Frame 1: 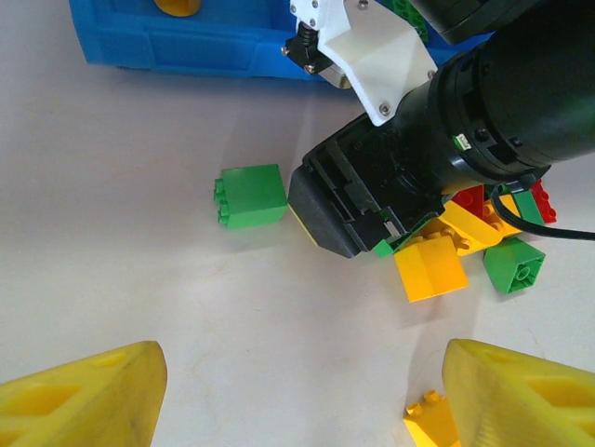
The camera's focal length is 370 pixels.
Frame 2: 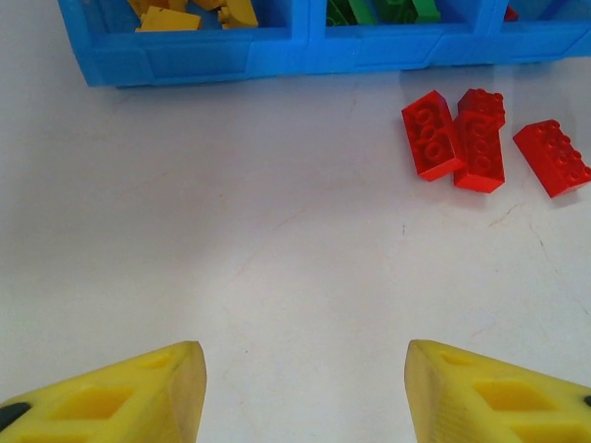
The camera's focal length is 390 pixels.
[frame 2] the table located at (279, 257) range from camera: 260 millimetres
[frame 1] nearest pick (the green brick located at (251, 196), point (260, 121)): The green brick located at (251, 196)
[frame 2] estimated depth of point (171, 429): 74 millimetres
